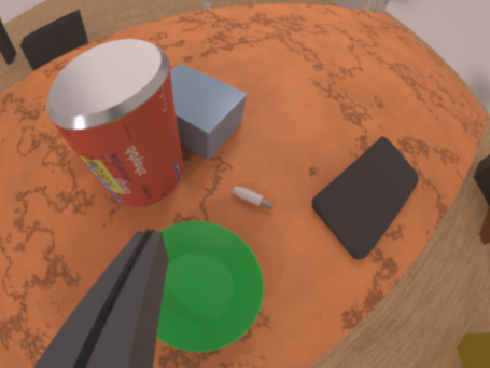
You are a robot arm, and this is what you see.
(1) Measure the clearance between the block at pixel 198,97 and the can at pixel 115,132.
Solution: 0.005 m
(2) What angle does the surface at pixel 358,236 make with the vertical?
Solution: 90 deg
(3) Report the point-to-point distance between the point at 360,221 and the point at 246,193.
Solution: 0.108 m
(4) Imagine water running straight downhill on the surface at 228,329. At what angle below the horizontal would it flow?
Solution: 47 deg
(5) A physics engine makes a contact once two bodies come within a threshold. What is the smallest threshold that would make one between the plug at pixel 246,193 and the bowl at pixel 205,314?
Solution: 0.039 m
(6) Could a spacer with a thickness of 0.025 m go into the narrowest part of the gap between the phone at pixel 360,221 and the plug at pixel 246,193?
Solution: yes
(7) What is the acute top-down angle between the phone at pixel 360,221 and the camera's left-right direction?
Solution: 39 deg
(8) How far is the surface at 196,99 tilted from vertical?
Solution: 90 deg
